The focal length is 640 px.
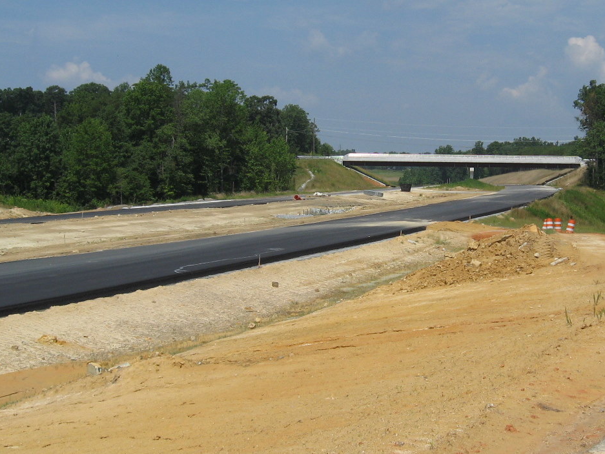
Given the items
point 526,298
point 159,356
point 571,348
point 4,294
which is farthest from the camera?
point 4,294

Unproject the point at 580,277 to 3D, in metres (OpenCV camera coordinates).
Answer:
(7.52, 1.37, 17.49)

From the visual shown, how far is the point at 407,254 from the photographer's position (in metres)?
31.5

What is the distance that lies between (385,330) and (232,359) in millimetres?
3342

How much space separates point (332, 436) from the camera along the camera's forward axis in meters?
6.98

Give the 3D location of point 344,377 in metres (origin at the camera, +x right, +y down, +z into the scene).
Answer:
(0.63, 2.26, 9.59)

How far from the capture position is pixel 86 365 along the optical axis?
46.2 feet

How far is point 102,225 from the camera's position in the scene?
131 ft

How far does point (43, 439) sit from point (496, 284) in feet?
45.3

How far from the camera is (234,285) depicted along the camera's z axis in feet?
72.4

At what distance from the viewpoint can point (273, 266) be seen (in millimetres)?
25401

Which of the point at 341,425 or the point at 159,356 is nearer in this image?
the point at 341,425

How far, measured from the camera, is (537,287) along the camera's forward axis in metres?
16.6

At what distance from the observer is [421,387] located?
28.0 feet

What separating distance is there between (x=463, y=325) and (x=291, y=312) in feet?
27.6

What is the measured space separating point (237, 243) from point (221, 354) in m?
18.3

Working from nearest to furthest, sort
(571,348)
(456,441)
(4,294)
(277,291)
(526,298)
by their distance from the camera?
(456,441)
(571,348)
(526,298)
(4,294)
(277,291)

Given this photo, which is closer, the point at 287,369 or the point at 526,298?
the point at 287,369

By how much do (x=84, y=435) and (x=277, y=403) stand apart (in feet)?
8.14

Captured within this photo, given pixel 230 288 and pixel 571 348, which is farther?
pixel 230 288

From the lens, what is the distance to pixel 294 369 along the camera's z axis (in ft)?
34.3

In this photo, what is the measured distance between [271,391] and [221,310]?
10.6m

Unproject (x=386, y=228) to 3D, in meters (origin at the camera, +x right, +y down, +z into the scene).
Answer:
(5.14, 0.12, 39.29)
